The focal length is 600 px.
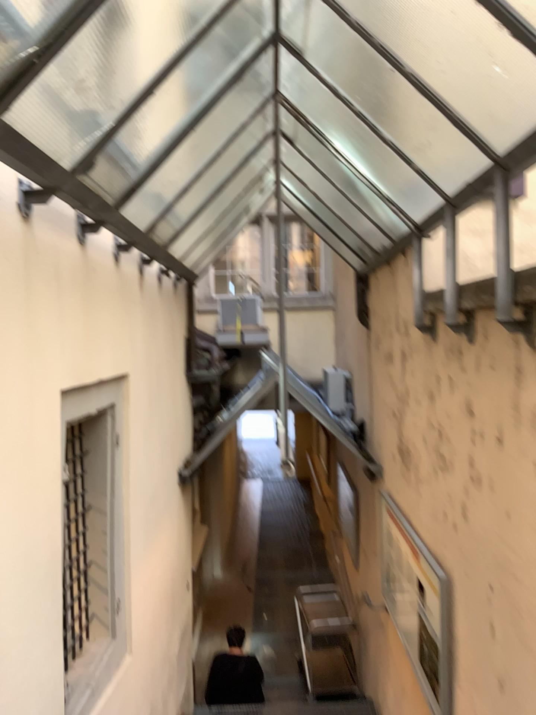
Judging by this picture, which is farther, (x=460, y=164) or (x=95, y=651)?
(x=95, y=651)

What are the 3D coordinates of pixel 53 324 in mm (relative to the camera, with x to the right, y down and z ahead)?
(-862, -125, 2385)

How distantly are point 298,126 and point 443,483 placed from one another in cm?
213

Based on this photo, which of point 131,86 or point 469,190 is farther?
point 469,190

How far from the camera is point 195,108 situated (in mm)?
2520

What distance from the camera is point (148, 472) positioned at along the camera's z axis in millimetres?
4176

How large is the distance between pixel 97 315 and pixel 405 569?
2584 mm

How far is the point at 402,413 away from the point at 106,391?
1985mm

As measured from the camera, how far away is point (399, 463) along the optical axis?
165 inches

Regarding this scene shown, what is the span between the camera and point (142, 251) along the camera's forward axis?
3629 mm

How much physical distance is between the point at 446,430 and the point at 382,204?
1305 mm

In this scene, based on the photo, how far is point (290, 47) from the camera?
2.64 meters

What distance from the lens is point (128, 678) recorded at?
3.65 m

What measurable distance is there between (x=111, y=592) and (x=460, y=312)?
2.48m

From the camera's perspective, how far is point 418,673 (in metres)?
3.62

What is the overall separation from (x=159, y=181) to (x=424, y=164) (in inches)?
49.4

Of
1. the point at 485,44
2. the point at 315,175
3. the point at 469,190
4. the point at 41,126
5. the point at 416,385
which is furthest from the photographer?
the point at 315,175

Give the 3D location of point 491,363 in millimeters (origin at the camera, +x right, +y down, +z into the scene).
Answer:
(917, 32, 2467)

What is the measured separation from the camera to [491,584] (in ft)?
8.36

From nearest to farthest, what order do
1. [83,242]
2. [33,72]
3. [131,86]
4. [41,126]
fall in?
[33,72] < [41,126] < [131,86] < [83,242]

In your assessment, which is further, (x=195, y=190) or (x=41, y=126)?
(x=195, y=190)

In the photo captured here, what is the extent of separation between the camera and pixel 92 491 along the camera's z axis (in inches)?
137

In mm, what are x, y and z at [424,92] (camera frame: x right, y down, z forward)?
(543, -921, 2092)
